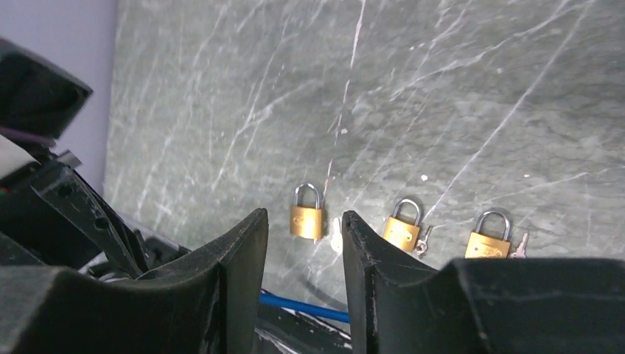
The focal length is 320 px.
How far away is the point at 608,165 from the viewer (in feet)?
0.93

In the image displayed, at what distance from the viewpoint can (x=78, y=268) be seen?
0.772 feet

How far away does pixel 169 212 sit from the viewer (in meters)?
0.57

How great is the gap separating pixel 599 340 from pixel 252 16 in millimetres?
508

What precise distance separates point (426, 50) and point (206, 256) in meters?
0.34

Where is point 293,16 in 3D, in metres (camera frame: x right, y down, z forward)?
(-0.033, -0.213, 0.426)

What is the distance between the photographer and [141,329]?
4.9cm

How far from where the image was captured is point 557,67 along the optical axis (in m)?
0.30

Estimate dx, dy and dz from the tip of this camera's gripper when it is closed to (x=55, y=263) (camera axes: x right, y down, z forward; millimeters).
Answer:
(-177, 43, 71)

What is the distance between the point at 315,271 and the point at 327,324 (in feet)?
0.24

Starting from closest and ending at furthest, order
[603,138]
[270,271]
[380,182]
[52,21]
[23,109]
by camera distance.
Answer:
[23,109] < [603,138] < [380,182] < [270,271] < [52,21]

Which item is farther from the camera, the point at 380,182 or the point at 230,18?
the point at 230,18

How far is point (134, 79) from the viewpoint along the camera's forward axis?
1.953 ft

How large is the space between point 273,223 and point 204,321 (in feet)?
1.32

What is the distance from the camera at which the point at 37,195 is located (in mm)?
198

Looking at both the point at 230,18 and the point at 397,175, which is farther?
the point at 230,18

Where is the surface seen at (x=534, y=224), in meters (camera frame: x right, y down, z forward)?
(0.214, 0.049, 0.313)

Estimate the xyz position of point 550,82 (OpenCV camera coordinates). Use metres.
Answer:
(0.221, -0.088, 0.300)

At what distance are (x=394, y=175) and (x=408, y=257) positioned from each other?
296mm

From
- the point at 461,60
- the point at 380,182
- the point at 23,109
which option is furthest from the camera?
the point at 380,182

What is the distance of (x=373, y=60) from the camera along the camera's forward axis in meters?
0.38

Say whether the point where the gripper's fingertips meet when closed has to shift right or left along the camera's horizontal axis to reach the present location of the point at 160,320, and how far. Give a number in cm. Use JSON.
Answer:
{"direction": "left", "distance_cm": 2.0}

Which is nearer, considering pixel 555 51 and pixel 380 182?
pixel 555 51

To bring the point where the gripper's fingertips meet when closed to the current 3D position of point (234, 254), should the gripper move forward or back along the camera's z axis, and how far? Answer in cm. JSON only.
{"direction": "back", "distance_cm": 5.8}

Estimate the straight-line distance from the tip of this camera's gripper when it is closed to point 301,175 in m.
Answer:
0.29

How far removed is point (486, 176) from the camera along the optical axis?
33.1 centimetres

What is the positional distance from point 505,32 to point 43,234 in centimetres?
42.4
